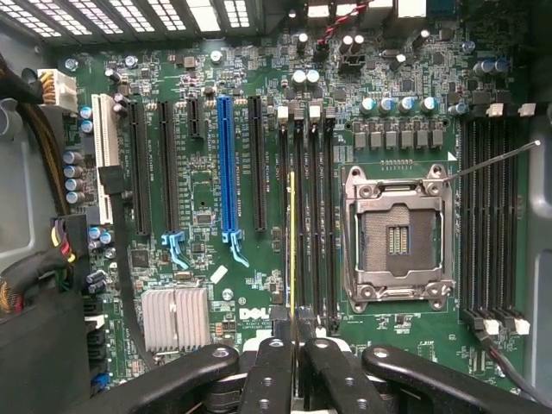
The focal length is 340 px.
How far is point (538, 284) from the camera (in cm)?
22.9
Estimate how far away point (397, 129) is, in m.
0.231
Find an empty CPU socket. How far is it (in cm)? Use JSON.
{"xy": [397, 236], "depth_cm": 23.5}
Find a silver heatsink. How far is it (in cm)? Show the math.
Pixel: (176, 318)
Edge pixels: (143, 321), (208, 316)
Apparent span = sqrt((208 - 143)**2 + (321 - 316)**2) = 65 px
Real span ~ 4.4 cm
Depth = focal length * real span / apparent span = 340 * 4.4 / 65 = 23.0 cm
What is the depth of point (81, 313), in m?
0.219
